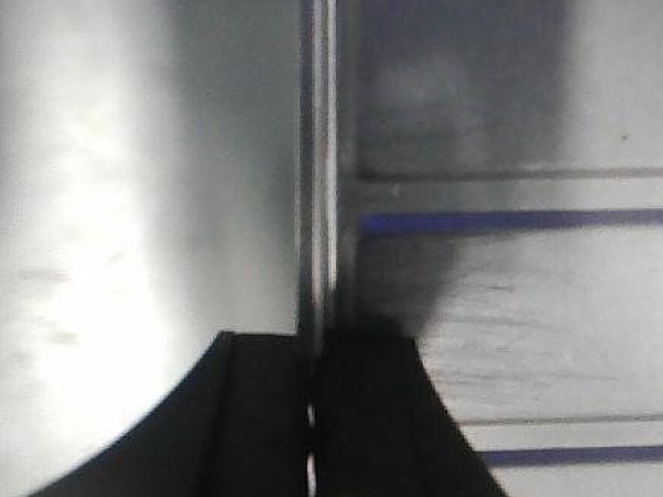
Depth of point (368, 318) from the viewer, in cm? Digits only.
13.0

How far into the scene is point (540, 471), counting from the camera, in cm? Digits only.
14.7

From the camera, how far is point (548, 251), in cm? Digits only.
13.3

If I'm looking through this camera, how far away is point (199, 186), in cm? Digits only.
24.3

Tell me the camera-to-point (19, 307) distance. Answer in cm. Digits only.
25.1

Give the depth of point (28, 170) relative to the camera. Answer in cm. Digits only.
24.7

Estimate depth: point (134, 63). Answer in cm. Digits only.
24.1

